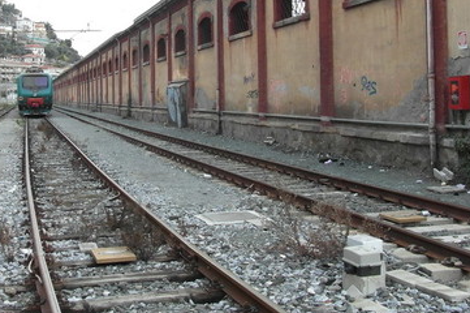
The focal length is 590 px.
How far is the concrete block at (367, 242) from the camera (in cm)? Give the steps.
Edge pixels: (346, 239), (383, 245)
True size ≈ 30.2 cm
Apparent size = sqrt((383 - 346)^2 + (245 - 239)^2) = 37 px
Depth = focal length * true size / apparent size = 590 * 30.2 / 37 = 481.6 cm
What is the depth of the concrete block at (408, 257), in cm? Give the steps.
Edge pixels: (387, 250), (425, 262)
True size ≈ 36.5 cm
Apparent size = sqrt((425 - 387)^2 + (262 - 250)^2) = 40 px
Depth = focal length * true size / apparent size = 590 * 36.5 / 40 = 538.4 cm
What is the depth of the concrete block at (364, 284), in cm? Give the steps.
Edge pixels: (342, 285), (385, 284)
True size ≈ 33.4 cm
Apparent size = sqrt((385 - 342)^2 + (285 - 284)^2) = 43 px
Depth = focal length * true size / apparent size = 590 * 33.4 / 43 = 458.3 cm
